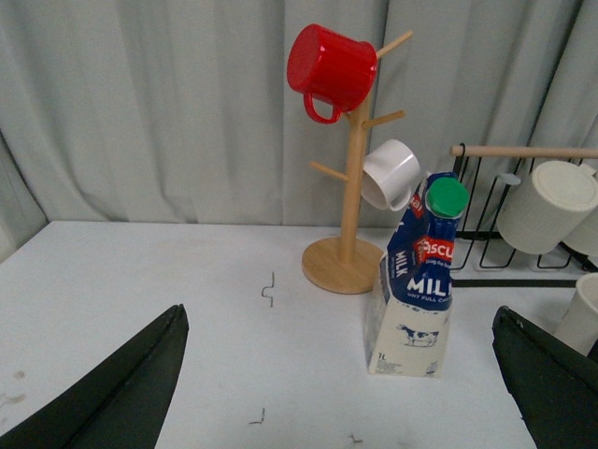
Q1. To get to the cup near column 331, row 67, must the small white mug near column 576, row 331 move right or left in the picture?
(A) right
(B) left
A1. B

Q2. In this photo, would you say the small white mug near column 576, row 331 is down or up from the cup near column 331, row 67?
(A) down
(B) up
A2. A

